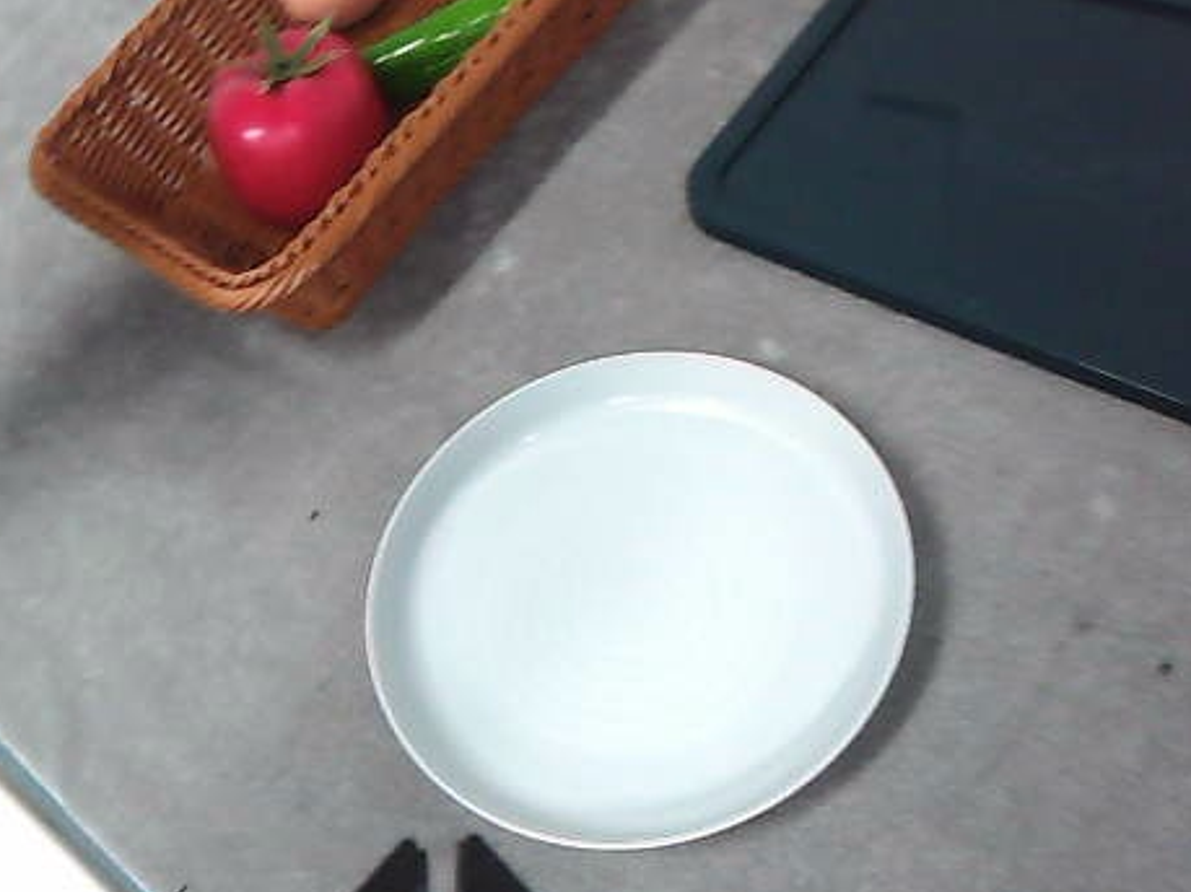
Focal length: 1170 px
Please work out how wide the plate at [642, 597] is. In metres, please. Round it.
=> Probably around 0.19 metres.
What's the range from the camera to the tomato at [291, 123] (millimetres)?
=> Depth: 464 millimetres.
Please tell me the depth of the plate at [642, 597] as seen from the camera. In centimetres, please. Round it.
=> Depth: 41 centimetres.
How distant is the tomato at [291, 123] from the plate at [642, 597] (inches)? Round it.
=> It comes to 9 inches.
